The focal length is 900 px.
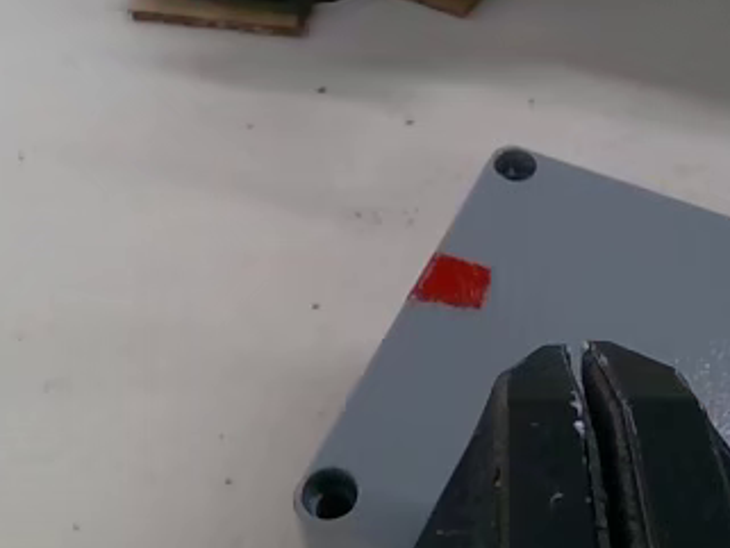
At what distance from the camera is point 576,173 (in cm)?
15.5

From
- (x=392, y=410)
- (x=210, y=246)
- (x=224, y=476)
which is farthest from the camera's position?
(x=210, y=246)

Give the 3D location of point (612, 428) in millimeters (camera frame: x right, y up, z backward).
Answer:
(21, -13, -74)

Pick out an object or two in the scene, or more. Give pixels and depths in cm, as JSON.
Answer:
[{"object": "lid", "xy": [635, 271], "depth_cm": 14.0}]

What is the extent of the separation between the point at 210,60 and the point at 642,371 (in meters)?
0.199

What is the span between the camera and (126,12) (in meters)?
0.268

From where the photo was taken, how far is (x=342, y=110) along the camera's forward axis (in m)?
0.240

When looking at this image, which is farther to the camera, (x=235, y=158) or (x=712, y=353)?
(x=235, y=158)

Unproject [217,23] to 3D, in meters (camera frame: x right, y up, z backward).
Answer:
(-0.041, 0.070, -0.259)

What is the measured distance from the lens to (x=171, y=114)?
24.2cm

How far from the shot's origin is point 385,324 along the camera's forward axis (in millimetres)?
199

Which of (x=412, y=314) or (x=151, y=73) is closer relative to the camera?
(x=412, y=314)

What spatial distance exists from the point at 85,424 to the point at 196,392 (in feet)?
0.073

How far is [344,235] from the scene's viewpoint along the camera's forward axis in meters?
0.215

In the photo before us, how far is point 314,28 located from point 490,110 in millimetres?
59

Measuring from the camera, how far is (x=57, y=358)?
0.649ft

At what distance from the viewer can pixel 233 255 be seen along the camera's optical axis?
0.698ft
